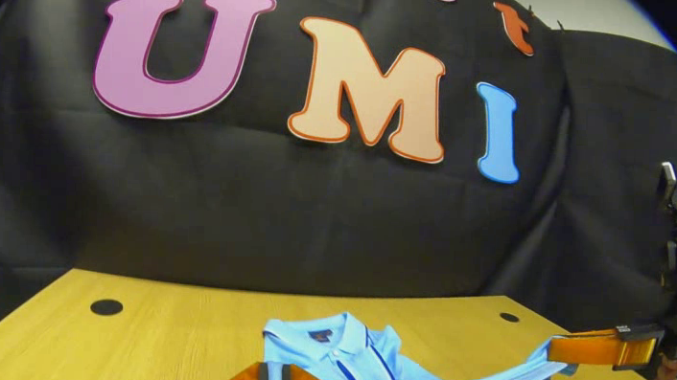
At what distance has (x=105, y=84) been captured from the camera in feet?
1.278

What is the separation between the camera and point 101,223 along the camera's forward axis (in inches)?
16.53

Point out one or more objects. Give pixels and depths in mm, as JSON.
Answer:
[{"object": "wooden table", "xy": [89, 377], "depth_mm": 190}]

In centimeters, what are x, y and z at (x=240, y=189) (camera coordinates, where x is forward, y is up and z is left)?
(49.1, 0.5, 16.2)

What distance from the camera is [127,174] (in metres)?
0.429

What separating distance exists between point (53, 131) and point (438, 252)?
0.817 meters

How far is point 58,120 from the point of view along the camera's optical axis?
1.184 feet

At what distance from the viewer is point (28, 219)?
35.0 cm

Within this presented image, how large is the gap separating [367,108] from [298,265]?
1.148 ft

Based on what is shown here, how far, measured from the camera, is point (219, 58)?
0.454m

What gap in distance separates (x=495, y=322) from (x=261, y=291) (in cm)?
51.0

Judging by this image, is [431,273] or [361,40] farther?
[431,273]

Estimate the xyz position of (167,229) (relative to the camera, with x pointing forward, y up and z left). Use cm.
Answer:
(46.0, -6.8, 29.0)

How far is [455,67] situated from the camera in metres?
0.608

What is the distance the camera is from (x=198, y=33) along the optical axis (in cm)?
43.8

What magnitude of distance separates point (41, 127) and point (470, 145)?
2.801ft
